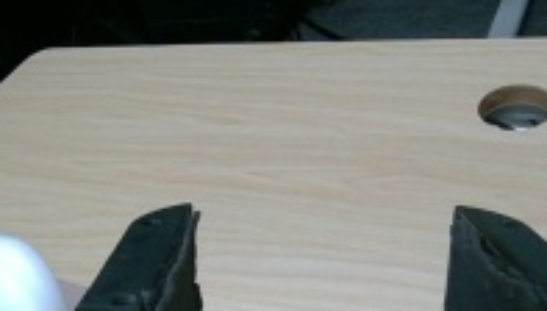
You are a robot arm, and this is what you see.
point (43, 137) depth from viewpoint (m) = 0.566
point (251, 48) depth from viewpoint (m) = 0.579
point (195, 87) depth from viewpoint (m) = 0.556
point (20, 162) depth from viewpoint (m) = 0.544
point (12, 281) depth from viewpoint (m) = 0.108
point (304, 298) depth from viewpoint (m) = 0.344
